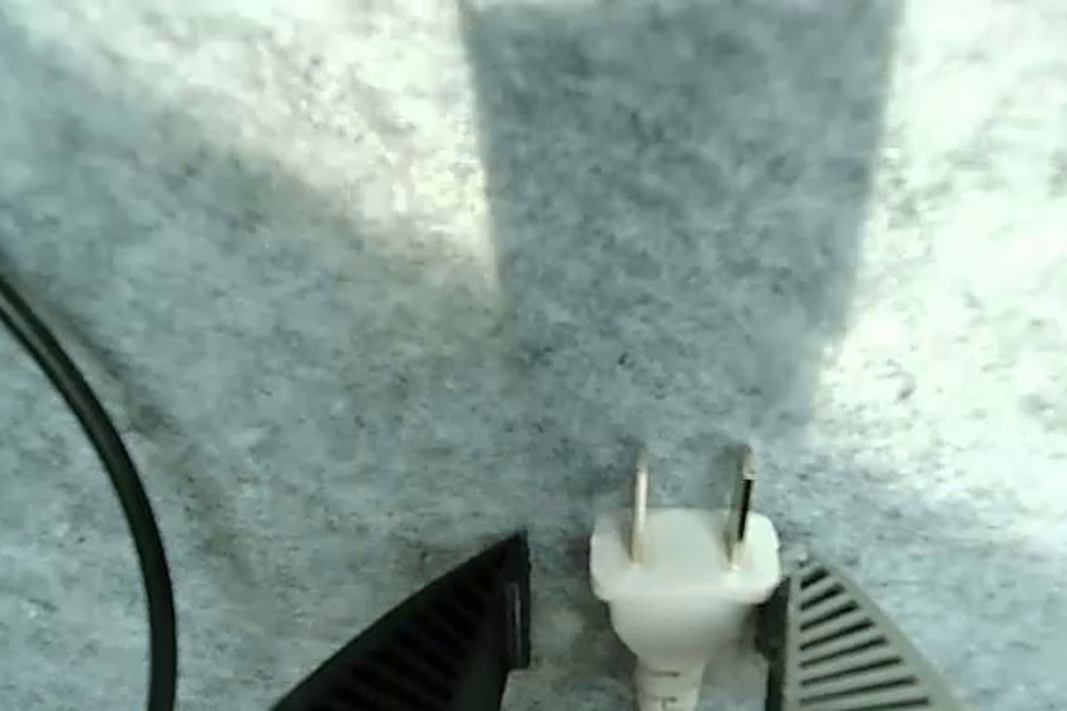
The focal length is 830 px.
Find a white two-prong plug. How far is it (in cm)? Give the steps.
Pixel: (680, 574)
Edge pixels: (608, 603), (776, 551)
Apparent size = √((776 − 608)² + (603 − 551)²) = 176 px
True size ≈ 2.5 cm
Distance = focal length × true size / apparent size = 830 × 2.5 / 176 = 11.8 cm
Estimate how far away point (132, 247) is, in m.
0.109
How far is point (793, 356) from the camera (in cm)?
10.8
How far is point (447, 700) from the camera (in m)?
0.098
